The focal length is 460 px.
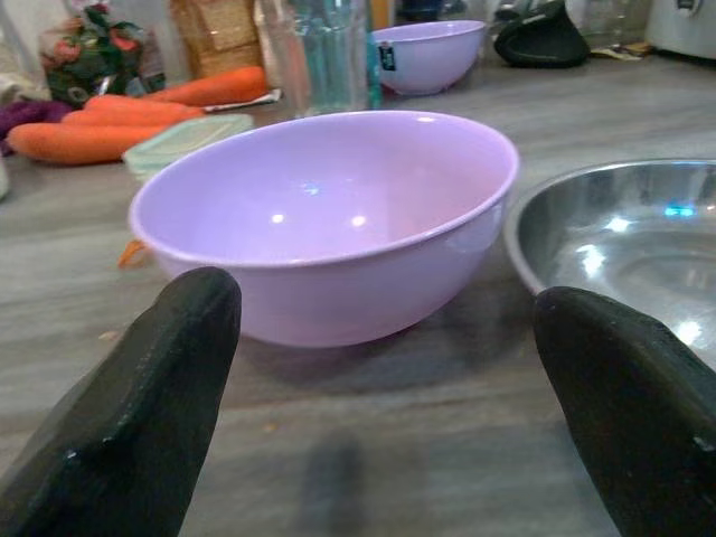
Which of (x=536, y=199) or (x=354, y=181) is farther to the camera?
(x=354, y=181)

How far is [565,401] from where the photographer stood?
0.296 ft

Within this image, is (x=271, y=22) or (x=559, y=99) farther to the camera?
(x=559, y=99)

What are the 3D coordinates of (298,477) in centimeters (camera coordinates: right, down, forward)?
(-1.9, 6.1, 13.3)

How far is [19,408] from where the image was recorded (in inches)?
6.67

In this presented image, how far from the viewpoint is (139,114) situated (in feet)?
1.422

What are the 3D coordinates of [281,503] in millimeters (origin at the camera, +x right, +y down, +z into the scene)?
(-23, 65, 127)

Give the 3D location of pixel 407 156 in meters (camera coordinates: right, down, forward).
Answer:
(0.020, -0.051, 0.207)

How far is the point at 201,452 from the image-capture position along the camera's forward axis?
8.0cm

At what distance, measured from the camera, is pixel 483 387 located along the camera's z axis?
0.151m

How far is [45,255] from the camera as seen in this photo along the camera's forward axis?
274mm

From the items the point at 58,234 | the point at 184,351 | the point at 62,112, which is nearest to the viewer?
the point at 184,351

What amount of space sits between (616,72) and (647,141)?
0.219 metres

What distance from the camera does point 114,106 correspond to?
449mm

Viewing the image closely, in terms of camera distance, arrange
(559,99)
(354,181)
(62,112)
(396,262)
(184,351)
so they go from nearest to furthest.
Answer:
(184,351)
(396,262)
(354,181)
(559,99)
(62,112)

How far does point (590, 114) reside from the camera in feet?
1.232

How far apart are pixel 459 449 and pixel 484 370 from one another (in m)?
0.032

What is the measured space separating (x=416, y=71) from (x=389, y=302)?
392 mm

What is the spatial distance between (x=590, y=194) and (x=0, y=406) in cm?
25.3

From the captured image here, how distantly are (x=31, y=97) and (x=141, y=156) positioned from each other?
1.490 feet

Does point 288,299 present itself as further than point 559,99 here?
No

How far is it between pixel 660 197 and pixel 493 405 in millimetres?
130

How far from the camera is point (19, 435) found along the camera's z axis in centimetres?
15.9
